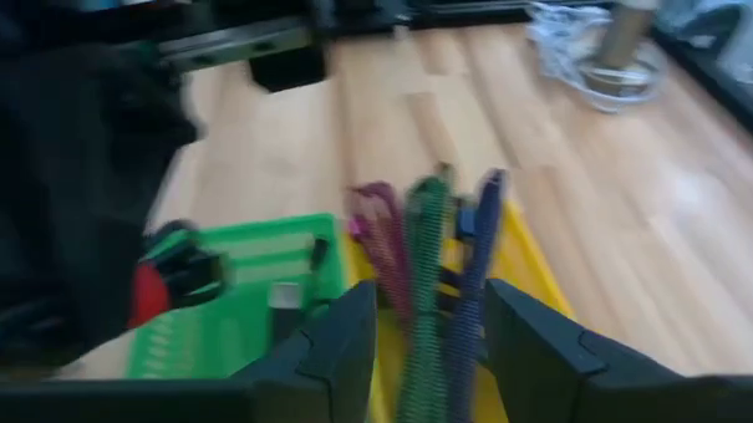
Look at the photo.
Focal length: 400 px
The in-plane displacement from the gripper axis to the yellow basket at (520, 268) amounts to 3 inches to the right and 2 inches down.
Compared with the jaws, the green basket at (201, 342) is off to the left.
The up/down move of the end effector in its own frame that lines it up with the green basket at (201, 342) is 4 inches down.
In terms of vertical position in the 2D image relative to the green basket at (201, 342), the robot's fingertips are further up.
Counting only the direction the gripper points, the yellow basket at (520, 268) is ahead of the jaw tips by 5 inches.
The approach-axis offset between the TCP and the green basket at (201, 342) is 5 inches.
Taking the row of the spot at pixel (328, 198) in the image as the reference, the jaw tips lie below it.
